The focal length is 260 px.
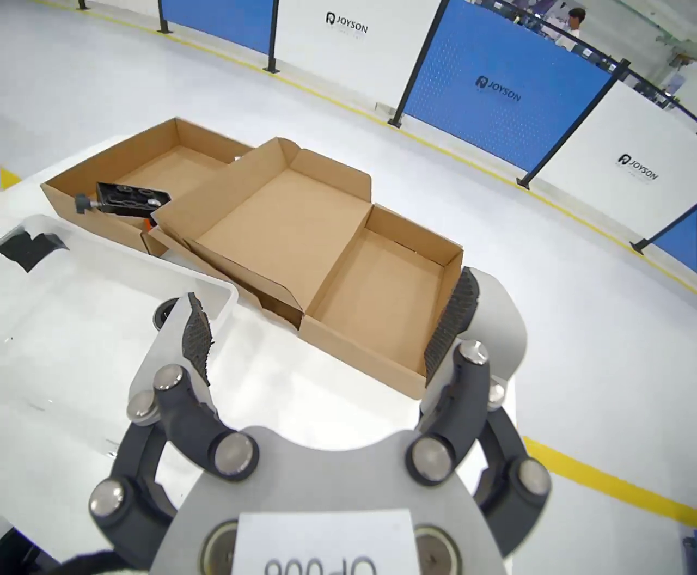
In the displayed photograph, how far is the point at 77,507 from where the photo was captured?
0.239 metres

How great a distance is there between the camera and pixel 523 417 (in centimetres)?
108.4

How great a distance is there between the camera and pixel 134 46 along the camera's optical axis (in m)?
2.278

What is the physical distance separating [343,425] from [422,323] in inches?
8.76

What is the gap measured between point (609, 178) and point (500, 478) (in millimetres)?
3224

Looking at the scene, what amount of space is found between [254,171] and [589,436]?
5.659ft

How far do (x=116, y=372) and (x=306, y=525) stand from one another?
39.2cm

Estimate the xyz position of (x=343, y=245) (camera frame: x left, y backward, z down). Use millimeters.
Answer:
(-9, -452, -53)

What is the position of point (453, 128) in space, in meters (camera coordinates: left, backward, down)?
(-1.065, -2.334, -1.353)

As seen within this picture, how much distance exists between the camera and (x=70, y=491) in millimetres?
245

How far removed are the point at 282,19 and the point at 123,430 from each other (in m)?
3.203

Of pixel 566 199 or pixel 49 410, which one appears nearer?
pixel 49 410

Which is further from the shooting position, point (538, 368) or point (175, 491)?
point (538, 368)

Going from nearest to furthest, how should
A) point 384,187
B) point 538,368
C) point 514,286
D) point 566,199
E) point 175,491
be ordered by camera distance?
point 175,491 < point 538,368 < point 514,286 < point 384,187 < point 566,199

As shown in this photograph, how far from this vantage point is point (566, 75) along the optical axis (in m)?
1.779

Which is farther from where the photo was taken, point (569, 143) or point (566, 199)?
point (566, 199)

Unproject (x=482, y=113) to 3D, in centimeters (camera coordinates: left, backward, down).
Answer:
(-125.4, -216.2, -140.1)

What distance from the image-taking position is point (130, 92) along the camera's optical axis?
1826mm

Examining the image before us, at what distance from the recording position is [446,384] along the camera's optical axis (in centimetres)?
7.9

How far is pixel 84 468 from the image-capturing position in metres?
0.260

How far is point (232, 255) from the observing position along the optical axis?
1.310 feet

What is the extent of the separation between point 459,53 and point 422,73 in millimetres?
304

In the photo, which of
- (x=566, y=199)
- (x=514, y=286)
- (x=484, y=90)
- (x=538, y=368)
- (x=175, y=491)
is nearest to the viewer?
(x=175, y=491)
